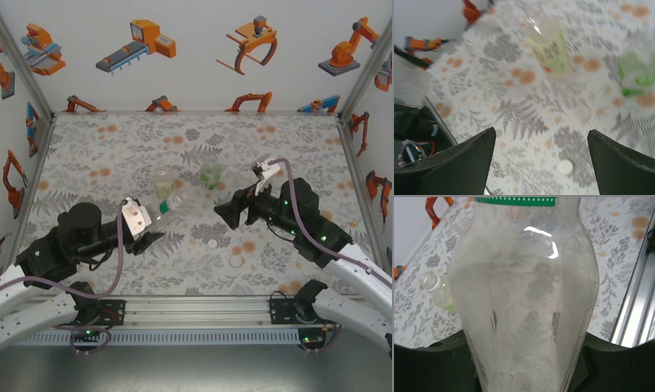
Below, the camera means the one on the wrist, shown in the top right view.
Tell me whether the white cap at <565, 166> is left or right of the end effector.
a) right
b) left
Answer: a) right
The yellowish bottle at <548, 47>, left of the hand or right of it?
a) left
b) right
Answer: b) right
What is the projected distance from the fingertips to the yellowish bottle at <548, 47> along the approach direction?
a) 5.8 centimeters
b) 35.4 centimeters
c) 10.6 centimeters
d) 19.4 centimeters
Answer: d) 19.4 centimeters
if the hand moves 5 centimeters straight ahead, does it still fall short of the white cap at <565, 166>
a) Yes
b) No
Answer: a) Yes
